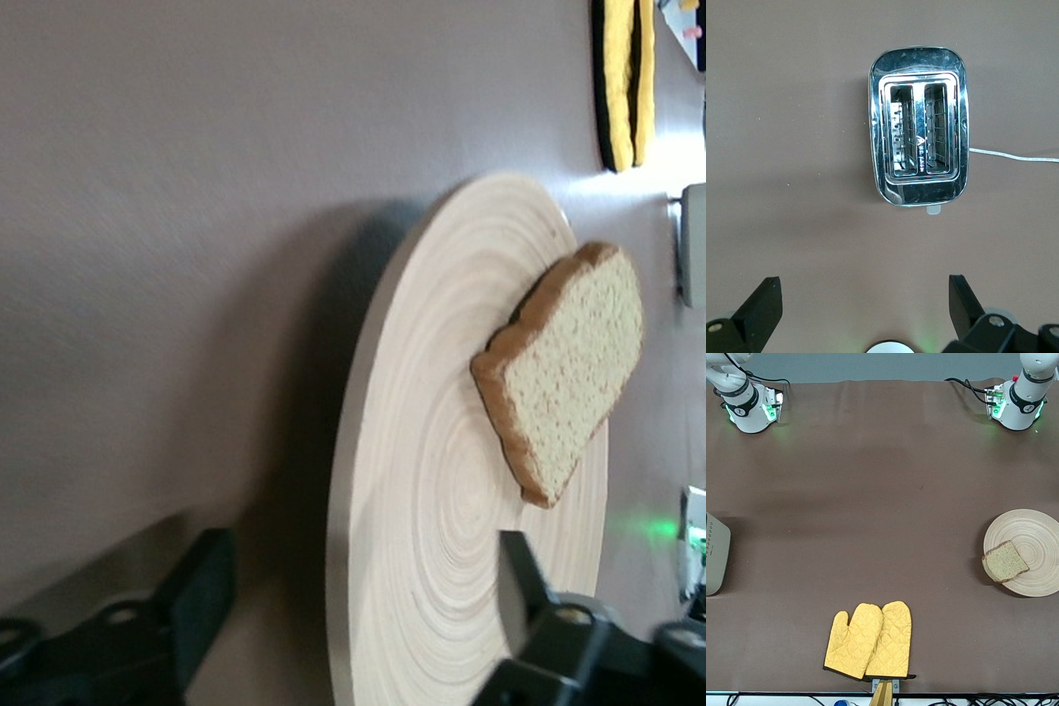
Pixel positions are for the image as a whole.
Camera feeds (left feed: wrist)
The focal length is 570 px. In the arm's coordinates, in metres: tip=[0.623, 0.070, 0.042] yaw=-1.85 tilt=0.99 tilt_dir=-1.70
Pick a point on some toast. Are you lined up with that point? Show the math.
Toast: at (568, 370)
Going straight down, the gripper lands at: (350, 572)
Gap right in the picture: about 0.197 m
Gap up in the picture: about 0.061 m
Picture right, in the arm's axes = (cos(yaw), sin(yaw)) = (cos(-1.85), sin(-1.85)) = (-0.276, -0.961)
Picture up, in the arm's axes = (-sin(yaw), cos(yaw)) = (0.961, -0.276)
Move = gap right * picture right + gap up * picture up = 0.197 * (-0.276, -0.961) + 0.061 * (0.961, -0.276) = (0.004, -0.206) m
Target = tip + move = (0.623, 0.070) + (0.004, -0.206) = (0.627, -0.136) m
Length of the move = sqrt(0.004^2 + (-0.206)^2) = 0.206 m
Lined up (within 0.02 m)? 0.206 >= 0.02, so no
